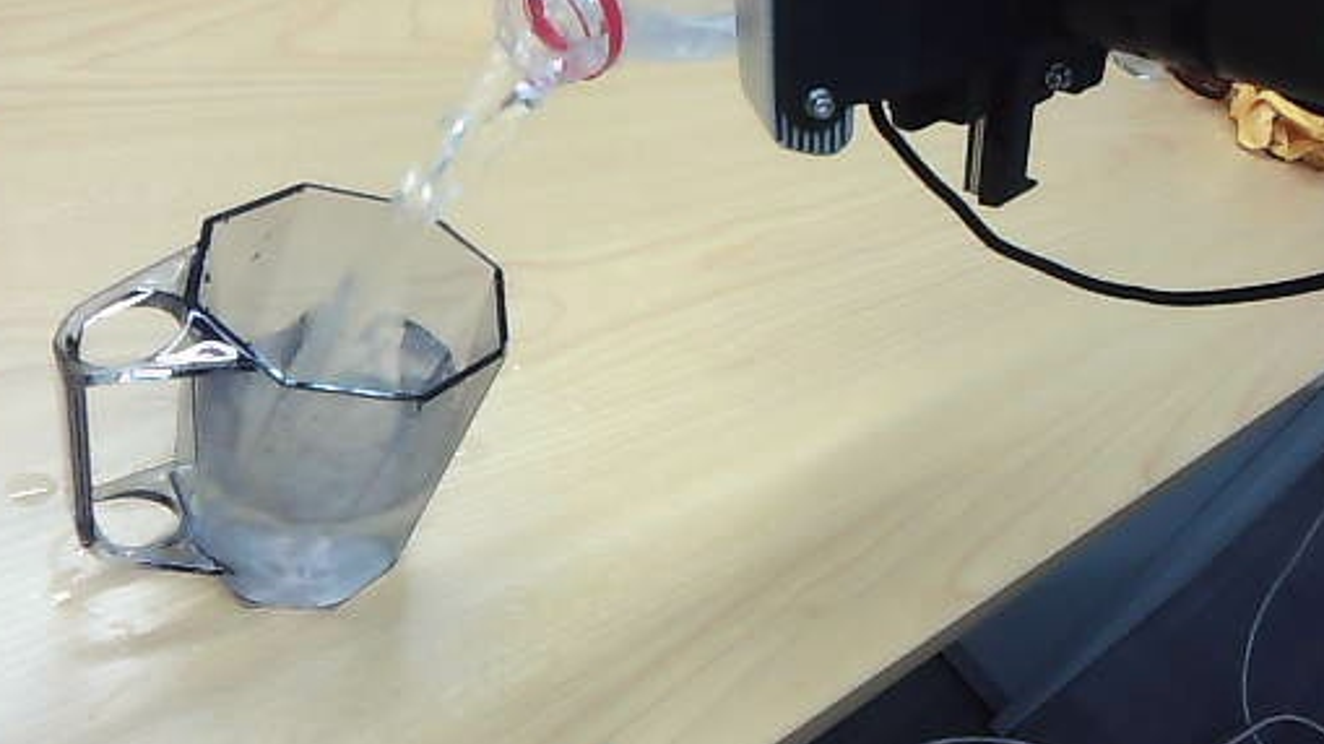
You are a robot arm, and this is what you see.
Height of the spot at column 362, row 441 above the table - 8.2 centimeters.
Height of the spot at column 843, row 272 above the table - 0.0 centimeters.
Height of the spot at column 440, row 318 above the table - 8.5 centimeters.
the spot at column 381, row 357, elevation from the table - 6.4 centimeters.
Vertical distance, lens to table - 31.1 centimeters.
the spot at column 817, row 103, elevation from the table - 18.1 centimeters.
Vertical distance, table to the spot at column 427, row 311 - 8.4 centimeters.
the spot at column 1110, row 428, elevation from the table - 0.0 centimeters.
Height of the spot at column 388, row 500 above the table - 5.4 centimeters.
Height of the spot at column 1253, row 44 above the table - 23.6 centimeters.
